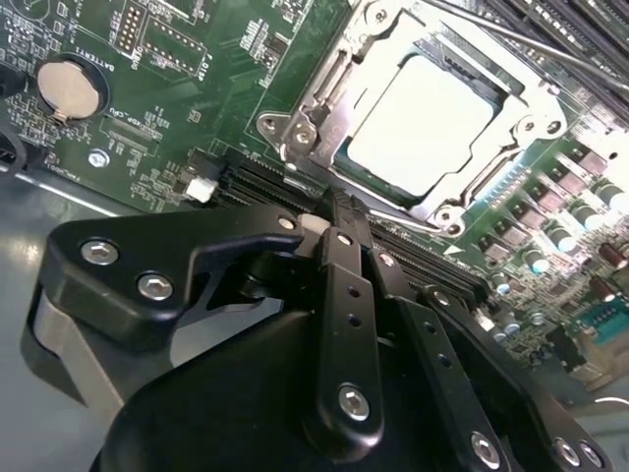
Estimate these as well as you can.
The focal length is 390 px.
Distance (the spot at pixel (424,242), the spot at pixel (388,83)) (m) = 0.08
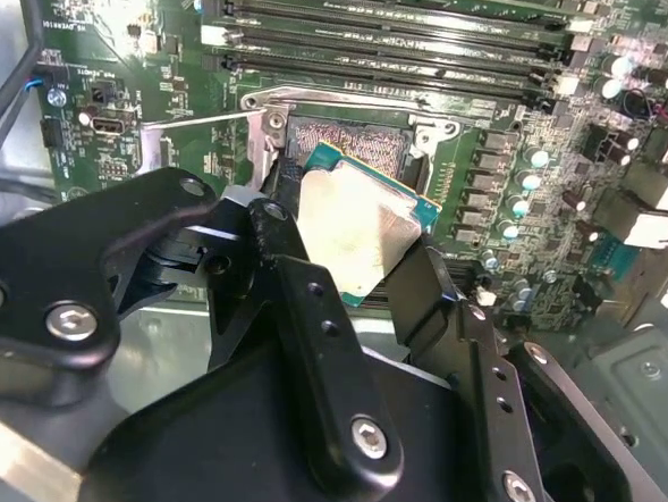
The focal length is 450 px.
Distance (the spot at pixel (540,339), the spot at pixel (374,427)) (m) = 0.25
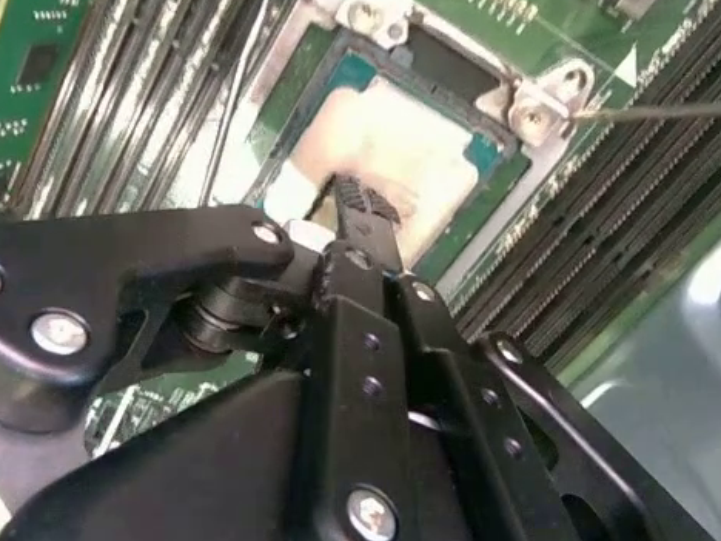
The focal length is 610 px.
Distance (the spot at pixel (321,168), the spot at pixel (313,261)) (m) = 0.03
